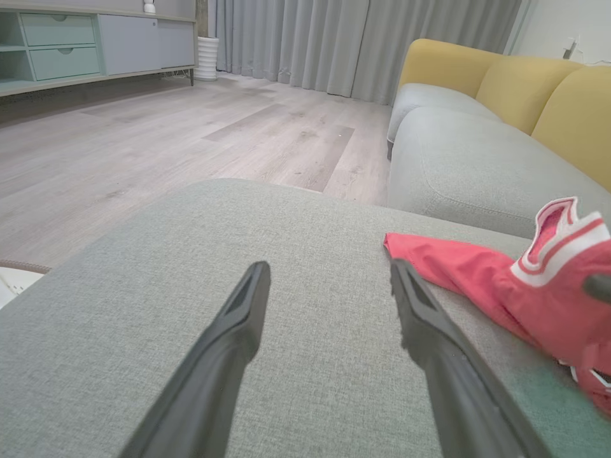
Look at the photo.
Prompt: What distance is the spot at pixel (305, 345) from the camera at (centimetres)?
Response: 22.5 cm

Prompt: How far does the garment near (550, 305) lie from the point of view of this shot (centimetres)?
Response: 18.4 cm

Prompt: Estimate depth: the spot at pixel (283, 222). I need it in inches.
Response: 14.6 in

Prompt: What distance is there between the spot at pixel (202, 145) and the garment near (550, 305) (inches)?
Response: 64.7 in

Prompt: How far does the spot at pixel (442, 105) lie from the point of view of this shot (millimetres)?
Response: 1616 mm

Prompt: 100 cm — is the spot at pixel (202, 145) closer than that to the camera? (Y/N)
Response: N

